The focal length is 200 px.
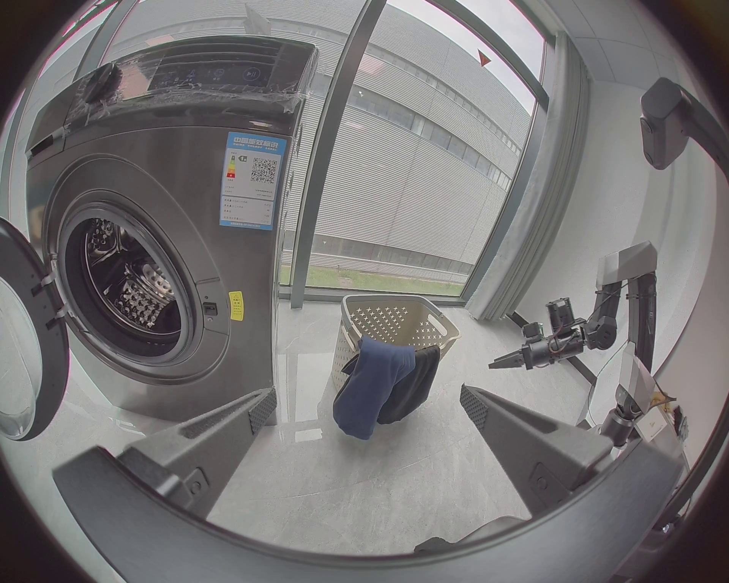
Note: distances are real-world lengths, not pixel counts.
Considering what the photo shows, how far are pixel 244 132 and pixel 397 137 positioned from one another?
97.4cm

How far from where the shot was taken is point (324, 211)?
95.4 centimetres

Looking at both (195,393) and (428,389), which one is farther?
(428,389)

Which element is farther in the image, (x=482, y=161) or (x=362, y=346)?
(x=482, y=161)

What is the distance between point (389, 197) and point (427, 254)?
0.514 m

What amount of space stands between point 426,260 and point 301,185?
95.2 cm

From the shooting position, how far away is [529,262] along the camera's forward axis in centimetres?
129.4

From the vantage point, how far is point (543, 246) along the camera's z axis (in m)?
1.306

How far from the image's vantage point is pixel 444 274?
152.4 centimetres

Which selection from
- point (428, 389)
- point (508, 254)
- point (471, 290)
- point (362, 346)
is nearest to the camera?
point (362, 346)

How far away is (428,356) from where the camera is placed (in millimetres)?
539

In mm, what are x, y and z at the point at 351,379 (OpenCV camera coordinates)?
(-34, 222, 471)

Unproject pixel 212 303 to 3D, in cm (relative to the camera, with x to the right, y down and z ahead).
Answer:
(-23.3, 1.8, 25.6)

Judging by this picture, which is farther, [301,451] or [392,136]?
[392,136]

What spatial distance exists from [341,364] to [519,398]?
1.043m

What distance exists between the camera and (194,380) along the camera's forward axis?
0.318m

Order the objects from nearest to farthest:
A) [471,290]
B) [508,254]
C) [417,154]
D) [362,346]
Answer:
[362,346] < [417,154] < [508,254] < [471,290]

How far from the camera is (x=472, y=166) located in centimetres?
106.4

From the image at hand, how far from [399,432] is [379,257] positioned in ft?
3.110

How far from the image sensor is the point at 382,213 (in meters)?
1.064

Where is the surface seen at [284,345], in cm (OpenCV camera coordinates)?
(-34.8, 23.9, 81.1)

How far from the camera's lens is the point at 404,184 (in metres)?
1.007

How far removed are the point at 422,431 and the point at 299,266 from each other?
2.926ft
